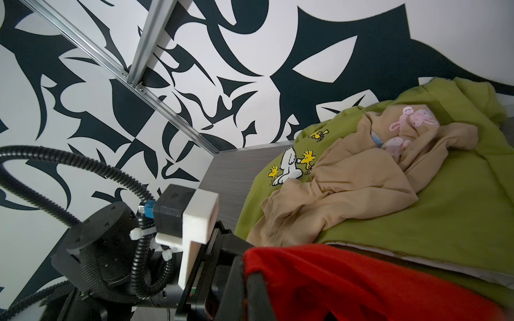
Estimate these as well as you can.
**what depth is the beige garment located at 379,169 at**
The range from the camera to the beige garment located at 379,169 is 22.6 cm.

